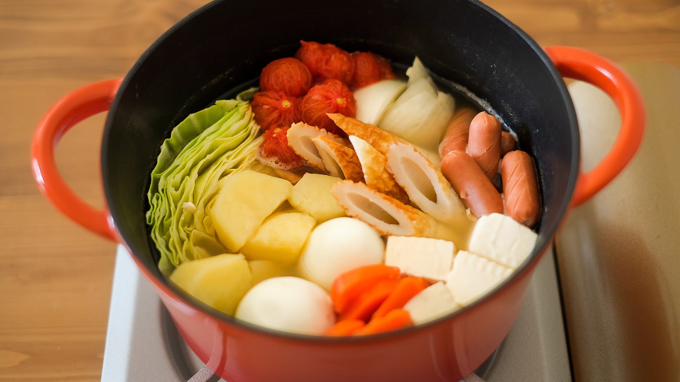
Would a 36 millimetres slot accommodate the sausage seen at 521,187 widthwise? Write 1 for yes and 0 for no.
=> 1
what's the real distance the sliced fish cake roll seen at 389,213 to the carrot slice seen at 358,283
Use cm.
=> 5.7
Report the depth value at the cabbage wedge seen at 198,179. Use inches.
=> 15.2
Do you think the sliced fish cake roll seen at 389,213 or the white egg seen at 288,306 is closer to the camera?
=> white egg
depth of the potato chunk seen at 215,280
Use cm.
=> 33.2
